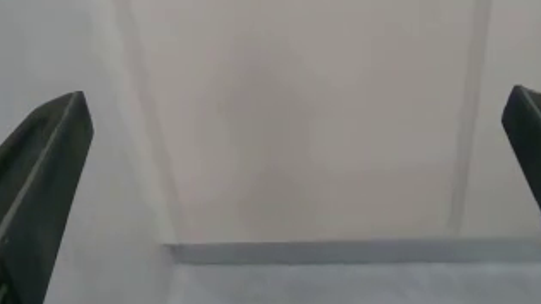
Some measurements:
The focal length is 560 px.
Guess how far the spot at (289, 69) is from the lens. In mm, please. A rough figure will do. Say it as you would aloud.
Six hundred sixty-three millimetres.
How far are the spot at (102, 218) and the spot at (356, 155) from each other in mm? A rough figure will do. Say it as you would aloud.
Three hundred thirty-one millimetres.
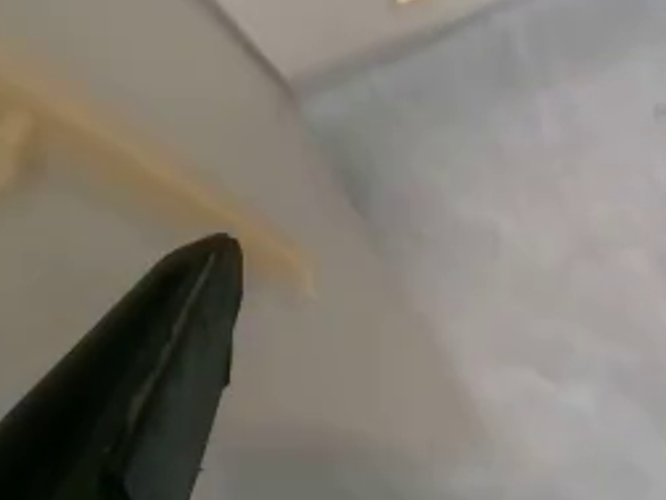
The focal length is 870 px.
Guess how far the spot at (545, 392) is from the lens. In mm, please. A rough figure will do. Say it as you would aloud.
Eight hundred two millimetres.
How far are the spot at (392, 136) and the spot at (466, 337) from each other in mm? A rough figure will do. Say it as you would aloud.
Two hundred thirty-four millimetres.
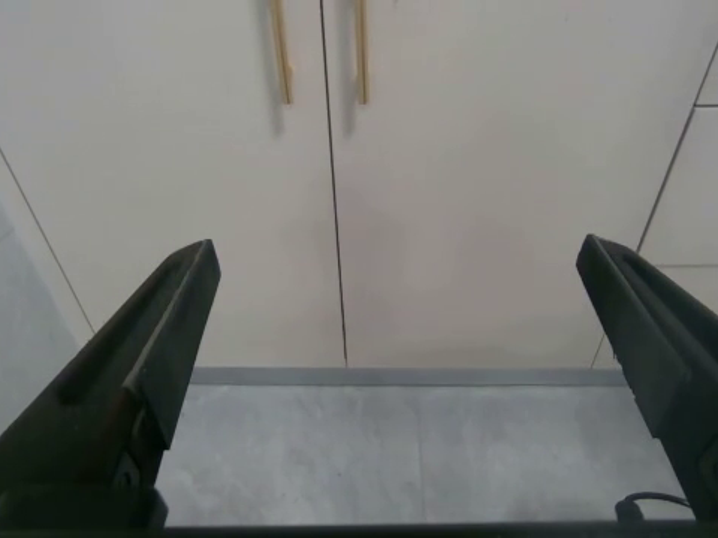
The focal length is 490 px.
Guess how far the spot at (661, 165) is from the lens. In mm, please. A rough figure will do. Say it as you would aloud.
Five hundred seventy millimetres.
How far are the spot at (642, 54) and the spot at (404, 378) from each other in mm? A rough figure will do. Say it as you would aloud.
Six hundred twenty millimetres.
